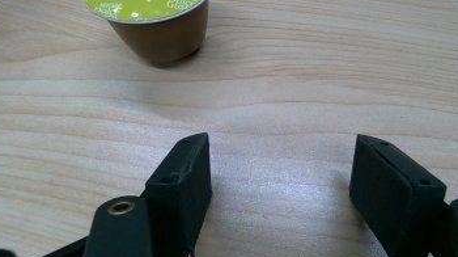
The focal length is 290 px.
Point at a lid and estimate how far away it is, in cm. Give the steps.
Position in the image: (128, 5)
Edge pixels: (88, 6), (198, 6)
Apparent span = 198 - 88 = 110 px
True span: about 4.1 cm
Depth = focal length * true span / apparent span = 290 * 4.1 / 110 = 10.8 cm
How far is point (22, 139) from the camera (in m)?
0.118
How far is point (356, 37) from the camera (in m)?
0.150
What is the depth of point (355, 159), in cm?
9.2
